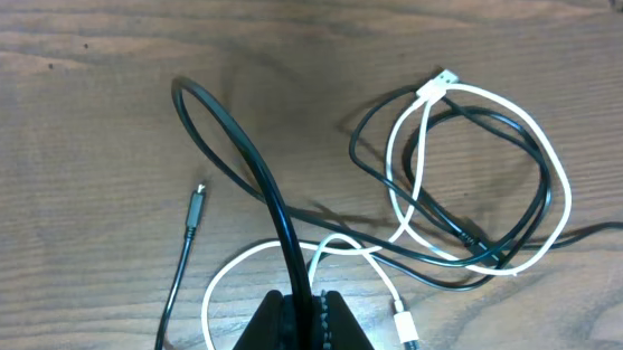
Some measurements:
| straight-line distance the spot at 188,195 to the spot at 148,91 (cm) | 7.5 |
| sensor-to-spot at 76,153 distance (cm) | 23.3 |
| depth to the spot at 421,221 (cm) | 24.5 |
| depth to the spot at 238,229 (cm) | 23.5 |
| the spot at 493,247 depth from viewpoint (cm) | 24.3 |
